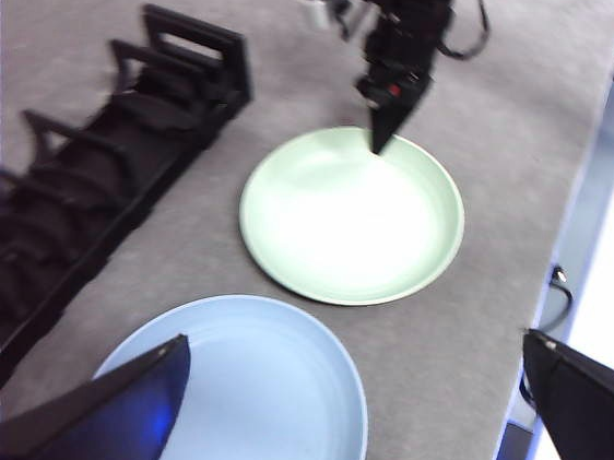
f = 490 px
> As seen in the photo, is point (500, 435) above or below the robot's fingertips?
Point (500, 435) appears below the robot's fingertips in the photo.
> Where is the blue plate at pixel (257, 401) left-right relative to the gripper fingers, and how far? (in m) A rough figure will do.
I'd say 0.08 metres to the left.
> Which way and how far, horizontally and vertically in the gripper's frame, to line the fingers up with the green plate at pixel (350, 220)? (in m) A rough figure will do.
Shift 0.01 metres to the left and 0.07 metres down.
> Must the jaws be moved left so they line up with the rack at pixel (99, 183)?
yes
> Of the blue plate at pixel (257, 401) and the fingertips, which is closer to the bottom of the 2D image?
The blue plate at pixel (257, 401) is closer to the bottom edge than the fingertips.
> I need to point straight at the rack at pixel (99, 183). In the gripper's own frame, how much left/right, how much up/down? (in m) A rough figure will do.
The sideways and vertical offset from the gripper's axis to the rack at pixel (99, 183) is 0.23 metres to the left and 0.03 metres down.
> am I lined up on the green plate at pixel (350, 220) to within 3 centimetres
no
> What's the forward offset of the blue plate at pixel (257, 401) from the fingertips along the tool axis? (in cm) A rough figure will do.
19 centimetres in the pointing direction.
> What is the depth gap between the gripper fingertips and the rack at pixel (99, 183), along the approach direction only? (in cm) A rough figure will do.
It's 33 centimetres.
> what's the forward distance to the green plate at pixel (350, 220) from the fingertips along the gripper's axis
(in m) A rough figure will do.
0.34 metres more.
